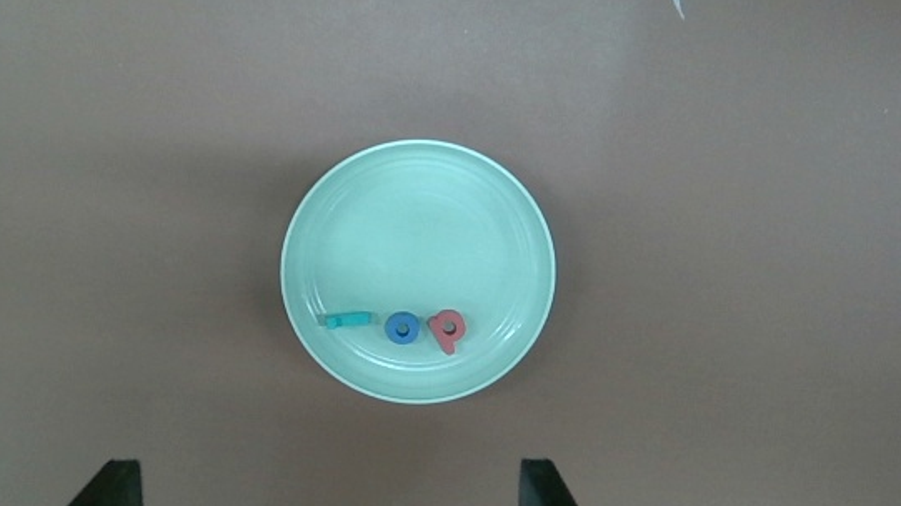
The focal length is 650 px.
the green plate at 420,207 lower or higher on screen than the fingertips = higher
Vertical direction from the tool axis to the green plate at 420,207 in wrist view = up
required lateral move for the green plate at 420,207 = right
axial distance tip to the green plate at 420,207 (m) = 0.318
